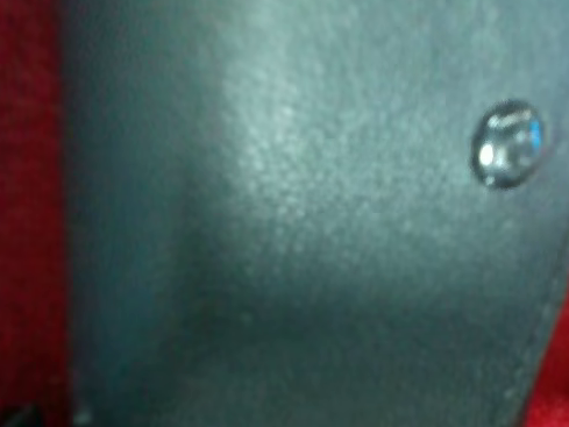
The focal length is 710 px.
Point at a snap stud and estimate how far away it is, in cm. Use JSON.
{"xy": [507, 142], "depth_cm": 8.1}
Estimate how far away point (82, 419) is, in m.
0.09
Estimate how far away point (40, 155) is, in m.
0.10
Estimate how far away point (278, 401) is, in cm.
8.4
